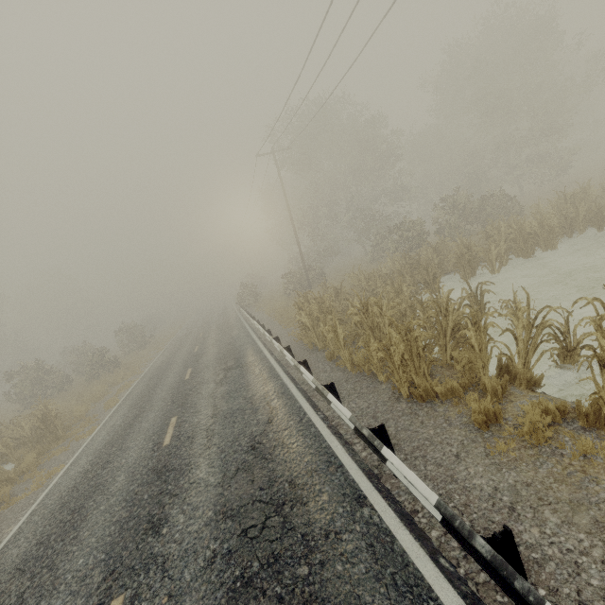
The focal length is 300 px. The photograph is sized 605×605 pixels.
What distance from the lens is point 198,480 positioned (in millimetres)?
5957

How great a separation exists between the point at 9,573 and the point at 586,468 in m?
9.50

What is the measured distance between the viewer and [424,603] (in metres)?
2.88

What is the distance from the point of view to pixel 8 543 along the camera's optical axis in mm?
6629

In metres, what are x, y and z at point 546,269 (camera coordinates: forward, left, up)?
(11.85, -9.57, 1.28)

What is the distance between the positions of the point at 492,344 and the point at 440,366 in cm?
265

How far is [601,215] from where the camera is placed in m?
12.5

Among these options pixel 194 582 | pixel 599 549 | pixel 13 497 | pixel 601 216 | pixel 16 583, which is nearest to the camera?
pixel 599 549

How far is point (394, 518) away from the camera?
381 cm

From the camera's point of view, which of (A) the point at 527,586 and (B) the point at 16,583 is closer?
(A) the point at 527,586

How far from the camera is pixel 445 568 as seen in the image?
10.3 feet

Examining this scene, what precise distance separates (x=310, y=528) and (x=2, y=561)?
6.75 metres

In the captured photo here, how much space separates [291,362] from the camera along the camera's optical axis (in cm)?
899

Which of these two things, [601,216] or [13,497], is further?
[601,216]

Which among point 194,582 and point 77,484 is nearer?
point 194,582

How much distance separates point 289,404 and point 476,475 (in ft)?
14.9

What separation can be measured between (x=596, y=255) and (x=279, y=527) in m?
14.2

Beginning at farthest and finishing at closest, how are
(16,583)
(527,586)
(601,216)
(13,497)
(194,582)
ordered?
(601,216) → (13,497) → (16,583) → (194,582) → (527,586)

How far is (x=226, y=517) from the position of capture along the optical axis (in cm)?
476

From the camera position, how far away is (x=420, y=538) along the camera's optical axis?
3.50 meters
